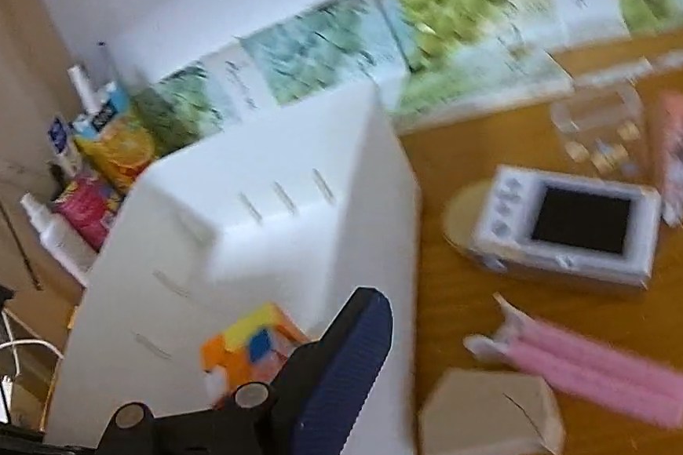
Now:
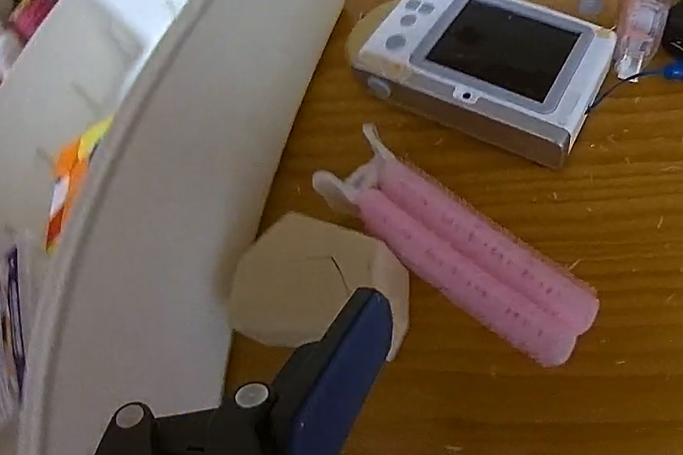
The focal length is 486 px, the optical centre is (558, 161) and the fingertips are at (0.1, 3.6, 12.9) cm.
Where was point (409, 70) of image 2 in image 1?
[518, 250]
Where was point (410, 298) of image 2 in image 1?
[561, 409]
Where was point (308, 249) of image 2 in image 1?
[482, 393]
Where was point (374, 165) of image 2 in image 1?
[513, 324]
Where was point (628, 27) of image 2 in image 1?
[667, 186]
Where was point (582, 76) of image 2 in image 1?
[645, 231]
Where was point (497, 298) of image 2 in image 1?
[632, 393]
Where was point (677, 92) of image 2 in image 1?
out of view
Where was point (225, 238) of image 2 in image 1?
[399, 398]
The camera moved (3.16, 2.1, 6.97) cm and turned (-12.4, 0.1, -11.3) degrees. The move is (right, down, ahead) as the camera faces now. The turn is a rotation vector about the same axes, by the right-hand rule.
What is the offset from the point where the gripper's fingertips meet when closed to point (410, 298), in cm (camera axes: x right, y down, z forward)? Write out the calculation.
In image 1: (561, 409)
Lens distortion: noticeable, but triangulation still works here
Without the rotation = (561, 409) rotated by (12.4, -0.1, 11.3) degrees = (525, 285)
Shift in x = 525 − 410 = 115 px
Pixels from centre = 525 − 558 = -33 px
Depth = (focal length × move right − pixels from centre × move ahead) ÷ shift = (486 × 3.16 − (-33) × 6.97) ÷ 115 = (1535.76 − (-230.01)) ÷ 115 = 1765.77 ÷ 115 = 15.4 cm
Right of the camera ≈ -5.0 cm
Down from the camera ≈ 4.6 cm
From the fingertips = (right, down, depth) − fingertips = (-5.0, 4.6, 15.4) − (0.1, 3.6, 12.9) = (-5.1, 1.0, 2.5) cm
Is that point where the fingertips would close? no
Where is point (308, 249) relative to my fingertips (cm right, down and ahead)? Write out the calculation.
In image 1: (482, 393)
Lens distortion: too large to triangulate
Estimated depth ≈ 13.8 cm
Right of the camera ≈ -8.0 cm
Down from the camera ≈ 2.8 cm
From the fingertips = (right, down, depth) − fingertips = (-8.0, 2.8, 13.8) − (0.1, 3.6, 12.9) = (-8.1, -0.8, 0.9) cm
Is that point where the fingertips would close? no
